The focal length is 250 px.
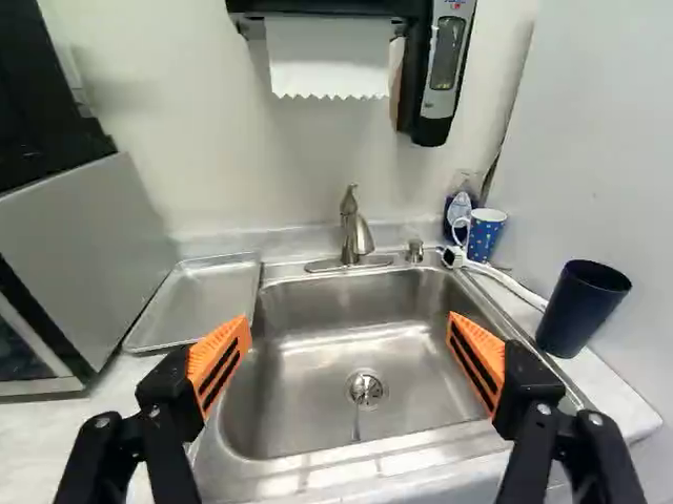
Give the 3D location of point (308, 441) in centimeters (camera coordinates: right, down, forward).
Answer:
(-8.1, 38.8, 53.6)

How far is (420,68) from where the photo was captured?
52.7 cm

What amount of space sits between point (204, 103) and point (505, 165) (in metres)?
0.746

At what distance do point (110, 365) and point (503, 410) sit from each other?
2.036ft

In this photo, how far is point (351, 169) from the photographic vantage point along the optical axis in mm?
695

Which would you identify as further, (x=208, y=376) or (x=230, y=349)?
(x=230, y=349)

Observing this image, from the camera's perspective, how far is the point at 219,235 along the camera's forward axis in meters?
0.705

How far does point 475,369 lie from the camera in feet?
0.464

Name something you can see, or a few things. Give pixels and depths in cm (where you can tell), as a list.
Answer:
- polka-dot paper cup [484, 236]: 66.5 cm
- faucet [352, 232]
- shallow metal tray [201, 302]: 59.5 cm
- navy tumbler [580, 307]: 39.6 cm
- stainless sink [306, 368]: 67.7 cm

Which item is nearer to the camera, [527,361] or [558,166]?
[527,361]

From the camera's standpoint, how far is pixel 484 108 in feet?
2.165

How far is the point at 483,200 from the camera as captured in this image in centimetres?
75.3

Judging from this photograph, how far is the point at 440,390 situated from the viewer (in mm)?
626

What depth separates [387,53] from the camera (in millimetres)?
429

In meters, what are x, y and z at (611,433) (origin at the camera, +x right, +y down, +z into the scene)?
(0.101, 0.066, 0.091)

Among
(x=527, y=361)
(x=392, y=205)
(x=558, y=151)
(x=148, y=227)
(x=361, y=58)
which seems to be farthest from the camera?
(x=392, y=205)

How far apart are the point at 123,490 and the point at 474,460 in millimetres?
396

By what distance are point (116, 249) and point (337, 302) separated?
50.3cm
